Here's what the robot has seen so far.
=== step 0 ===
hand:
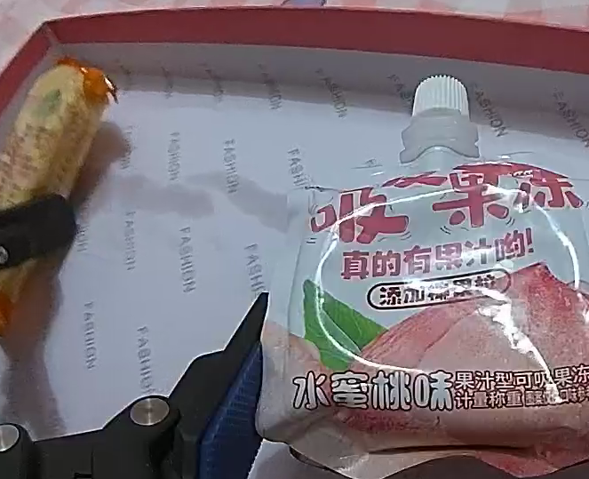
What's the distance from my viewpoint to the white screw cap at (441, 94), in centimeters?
14.1 centimetres
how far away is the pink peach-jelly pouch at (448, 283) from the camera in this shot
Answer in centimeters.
9.7 centimetres
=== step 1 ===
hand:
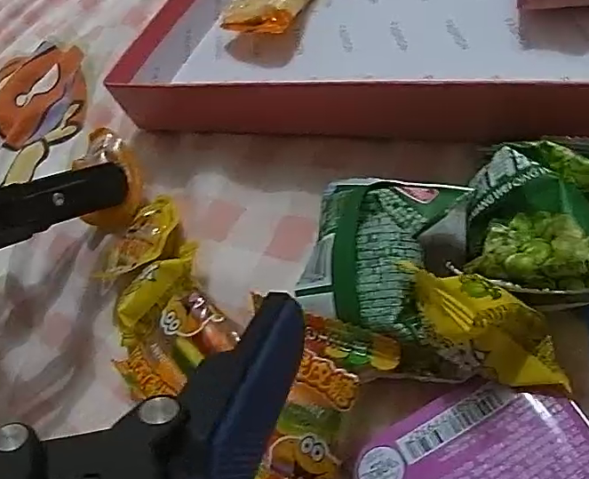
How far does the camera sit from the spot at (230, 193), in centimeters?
22.4 centimetres
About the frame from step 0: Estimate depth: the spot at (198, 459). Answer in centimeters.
8.0 centimetres
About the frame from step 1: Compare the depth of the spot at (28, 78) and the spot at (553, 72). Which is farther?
the spot at (28, 78)
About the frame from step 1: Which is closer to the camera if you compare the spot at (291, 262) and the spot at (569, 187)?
the spot at (569, 187)
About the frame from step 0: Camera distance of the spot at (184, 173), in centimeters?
18.8 centimetres
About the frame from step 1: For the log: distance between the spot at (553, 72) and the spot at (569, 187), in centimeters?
7.3 centimetres
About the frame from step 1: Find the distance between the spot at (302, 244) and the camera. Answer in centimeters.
19.4 centimetres
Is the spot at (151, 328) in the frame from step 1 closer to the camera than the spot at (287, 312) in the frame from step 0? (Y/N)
N
